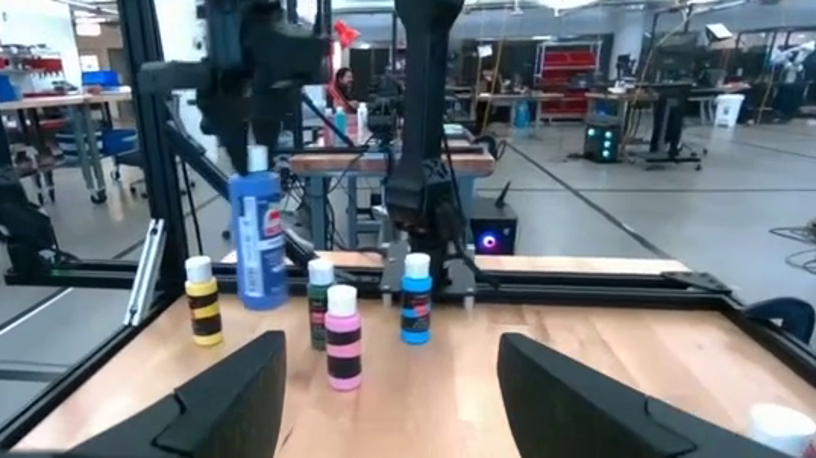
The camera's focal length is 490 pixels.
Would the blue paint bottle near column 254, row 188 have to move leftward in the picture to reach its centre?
no
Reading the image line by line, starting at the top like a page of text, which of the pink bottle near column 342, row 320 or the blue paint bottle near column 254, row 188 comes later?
the pink bottle
